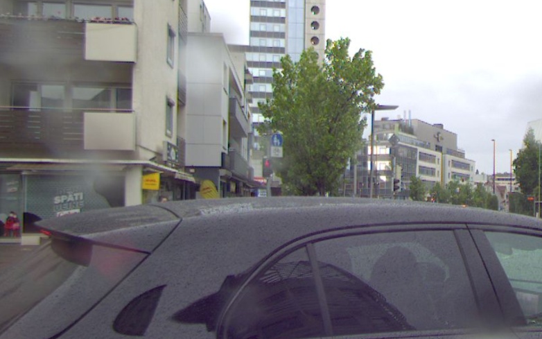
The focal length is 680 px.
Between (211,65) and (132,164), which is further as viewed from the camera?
(211,65)

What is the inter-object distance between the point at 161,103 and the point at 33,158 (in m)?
6.01

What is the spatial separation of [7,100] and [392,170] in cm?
1509

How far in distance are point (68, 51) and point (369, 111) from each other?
14.5 meters

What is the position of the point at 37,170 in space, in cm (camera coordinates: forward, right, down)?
(2335, -734, 6)

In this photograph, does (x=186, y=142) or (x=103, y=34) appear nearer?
(x=103, y=34)

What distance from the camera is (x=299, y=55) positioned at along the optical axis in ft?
111

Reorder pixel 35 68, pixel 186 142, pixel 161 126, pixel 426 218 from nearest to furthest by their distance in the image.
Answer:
1. pixel 426 218
2. pixel 35 68
3. pixel 161 126
4. pixel 186 142

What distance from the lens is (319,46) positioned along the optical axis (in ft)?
107

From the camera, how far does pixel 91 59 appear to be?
2426 cm

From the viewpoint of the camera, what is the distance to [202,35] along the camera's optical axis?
3335 cm

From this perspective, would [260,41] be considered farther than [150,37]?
No

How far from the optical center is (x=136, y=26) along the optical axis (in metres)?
23.4

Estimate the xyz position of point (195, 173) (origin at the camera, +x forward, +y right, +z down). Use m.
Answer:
(29.51, -3.04, 0.19)

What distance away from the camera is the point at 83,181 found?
23.3 meters

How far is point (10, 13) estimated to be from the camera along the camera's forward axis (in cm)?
2305

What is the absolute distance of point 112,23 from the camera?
23015mm

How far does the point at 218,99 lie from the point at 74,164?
11798 mm

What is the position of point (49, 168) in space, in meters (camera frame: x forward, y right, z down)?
(23.24, -6.95, 0.00)

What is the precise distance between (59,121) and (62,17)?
3605mm

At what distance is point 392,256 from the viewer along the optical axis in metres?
3.03

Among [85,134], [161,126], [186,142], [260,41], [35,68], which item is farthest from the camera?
[186,142]

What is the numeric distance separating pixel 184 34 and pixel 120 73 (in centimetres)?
909
